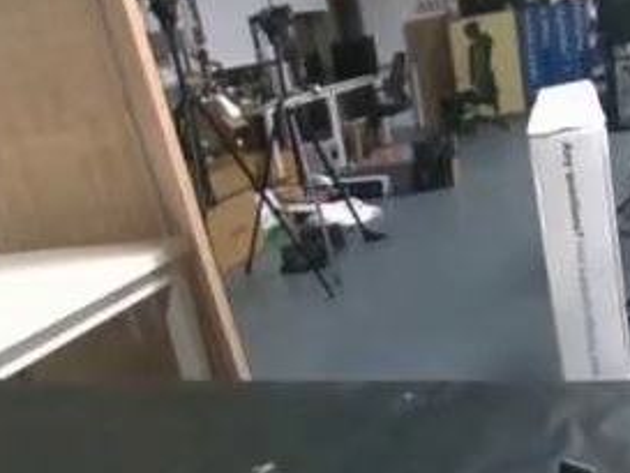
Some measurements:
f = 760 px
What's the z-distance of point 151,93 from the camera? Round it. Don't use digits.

One hundred twenty-two centimetres.

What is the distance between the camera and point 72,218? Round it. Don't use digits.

One hundred eighty centimetres.

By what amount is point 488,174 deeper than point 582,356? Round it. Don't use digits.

Four hundred three centimetres.

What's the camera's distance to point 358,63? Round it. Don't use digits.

Six hundred twenty-two centimetres.

